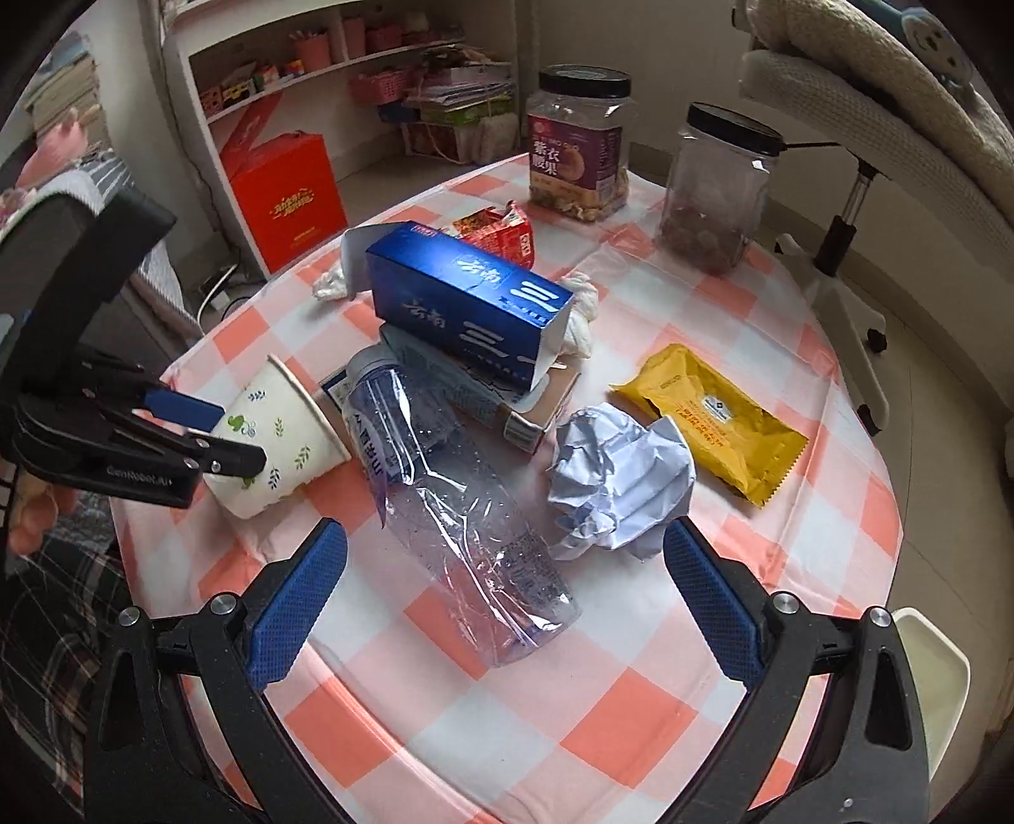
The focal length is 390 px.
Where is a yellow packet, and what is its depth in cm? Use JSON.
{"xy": [744, 444], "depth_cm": 22.5}
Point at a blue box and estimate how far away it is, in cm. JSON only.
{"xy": [462, 298], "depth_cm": 17.9}
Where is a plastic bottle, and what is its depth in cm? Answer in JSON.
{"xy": [442, 499], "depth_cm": 18.3}
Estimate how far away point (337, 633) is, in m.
0.18
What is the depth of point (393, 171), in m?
1.12
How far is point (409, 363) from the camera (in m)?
0.23
